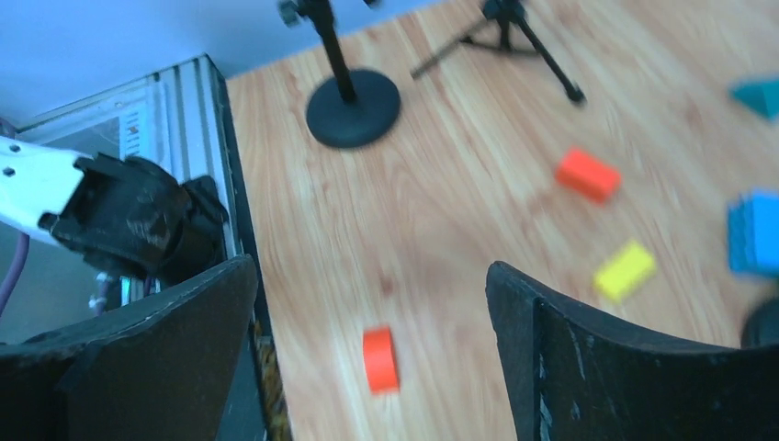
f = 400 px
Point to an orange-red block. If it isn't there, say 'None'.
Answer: x=588, y=175
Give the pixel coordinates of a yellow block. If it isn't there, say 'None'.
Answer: x=625, y=269
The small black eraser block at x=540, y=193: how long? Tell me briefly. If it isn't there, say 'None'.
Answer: None
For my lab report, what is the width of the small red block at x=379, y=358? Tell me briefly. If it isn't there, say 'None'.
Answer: To fit around the small red block at x=379, y=358, the fingers should spread 0.027 m.
